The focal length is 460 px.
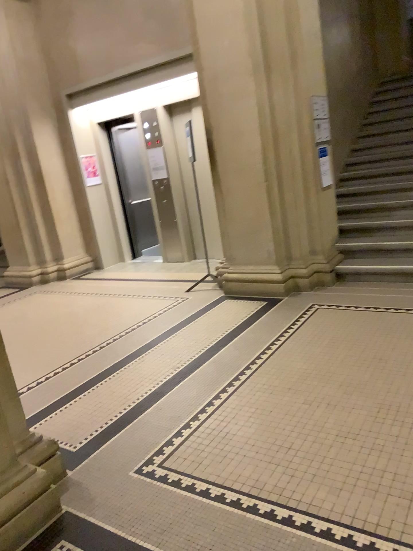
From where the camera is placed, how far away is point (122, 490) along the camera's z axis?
2.11m

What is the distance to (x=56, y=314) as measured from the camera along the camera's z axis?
4996mm

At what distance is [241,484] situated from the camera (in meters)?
2.03

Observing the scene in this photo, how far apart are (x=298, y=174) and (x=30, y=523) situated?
3629 millimetres

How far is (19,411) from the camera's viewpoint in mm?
2049

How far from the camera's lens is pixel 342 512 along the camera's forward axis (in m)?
1.79

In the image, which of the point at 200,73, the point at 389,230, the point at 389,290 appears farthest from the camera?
the point at 389,230

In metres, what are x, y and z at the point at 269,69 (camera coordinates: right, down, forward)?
(0.59, -1.85, 4.23)

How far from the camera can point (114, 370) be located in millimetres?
3420

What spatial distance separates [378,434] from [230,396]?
2.95 feet

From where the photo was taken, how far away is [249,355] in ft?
10.8

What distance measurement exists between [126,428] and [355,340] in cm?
171

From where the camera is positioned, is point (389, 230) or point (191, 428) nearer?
point (191, 428)

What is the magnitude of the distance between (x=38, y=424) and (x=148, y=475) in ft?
3.21

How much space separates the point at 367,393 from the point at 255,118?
2.71 metres

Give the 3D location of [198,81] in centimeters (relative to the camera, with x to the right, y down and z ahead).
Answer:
(-8, -192, 467)

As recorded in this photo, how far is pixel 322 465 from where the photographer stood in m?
2.06

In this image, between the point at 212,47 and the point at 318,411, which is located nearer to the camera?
the point at 318,411

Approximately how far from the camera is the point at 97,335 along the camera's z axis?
419 centimetres

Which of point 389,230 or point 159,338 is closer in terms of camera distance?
point 159,338

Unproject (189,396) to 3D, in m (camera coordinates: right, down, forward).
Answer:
(-0.10, 0.79, 2.87)

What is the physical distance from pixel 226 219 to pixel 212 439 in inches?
108

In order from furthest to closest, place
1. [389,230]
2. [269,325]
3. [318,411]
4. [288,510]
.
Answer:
[389,230] → [269,325] → [318,411] → [288,510]
